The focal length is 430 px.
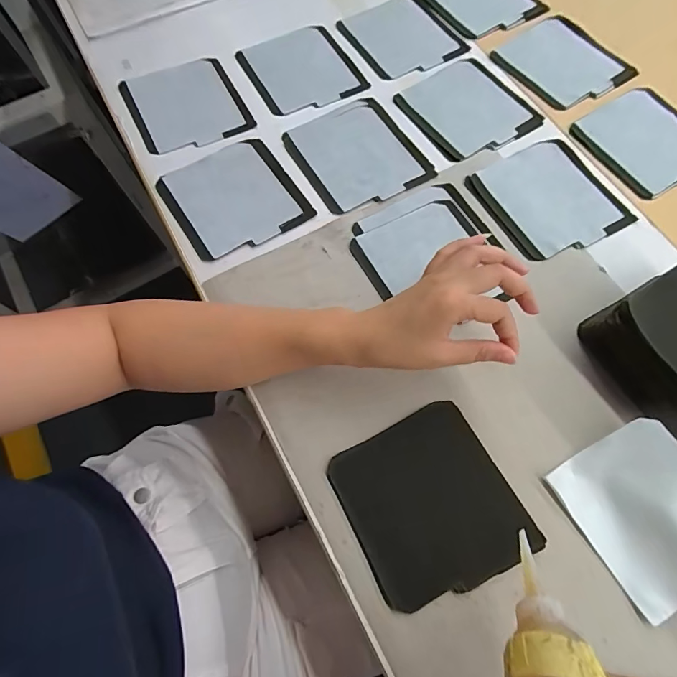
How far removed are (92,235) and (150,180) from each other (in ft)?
2.488

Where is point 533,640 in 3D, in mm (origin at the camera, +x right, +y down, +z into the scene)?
(117, 180, 257)

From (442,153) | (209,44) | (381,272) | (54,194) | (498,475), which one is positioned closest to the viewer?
(498,475)

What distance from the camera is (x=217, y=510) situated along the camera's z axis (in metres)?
0.474

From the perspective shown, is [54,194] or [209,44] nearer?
[209,44]

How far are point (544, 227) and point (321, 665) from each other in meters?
0.511

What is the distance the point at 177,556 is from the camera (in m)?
0.408

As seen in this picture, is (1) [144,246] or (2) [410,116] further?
(1) [144,246]

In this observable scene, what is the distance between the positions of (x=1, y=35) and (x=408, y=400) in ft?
4.111

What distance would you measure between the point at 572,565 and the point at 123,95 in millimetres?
672

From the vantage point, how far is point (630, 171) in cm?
47.5

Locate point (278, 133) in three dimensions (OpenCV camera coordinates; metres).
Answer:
(-0.070, -0.241, 0.501)

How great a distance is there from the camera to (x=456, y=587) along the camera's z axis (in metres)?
0.337

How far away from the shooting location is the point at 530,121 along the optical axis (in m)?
0.501

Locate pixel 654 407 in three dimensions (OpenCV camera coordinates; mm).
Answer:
(284, 61, 380)

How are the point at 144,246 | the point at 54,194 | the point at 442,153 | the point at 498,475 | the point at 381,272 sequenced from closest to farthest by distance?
the point at 498,475, the point at 381,272, the point at 442,153, the point at 54,194, the point at 144,246

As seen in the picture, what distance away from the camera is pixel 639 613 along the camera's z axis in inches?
12.99

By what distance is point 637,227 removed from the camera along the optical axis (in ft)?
1.473

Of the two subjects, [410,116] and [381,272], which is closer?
[381,272]

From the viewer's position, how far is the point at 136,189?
85.2cm

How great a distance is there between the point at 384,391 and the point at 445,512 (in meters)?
0.113

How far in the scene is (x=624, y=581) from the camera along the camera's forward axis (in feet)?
1.108

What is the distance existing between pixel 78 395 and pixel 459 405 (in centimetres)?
32.2
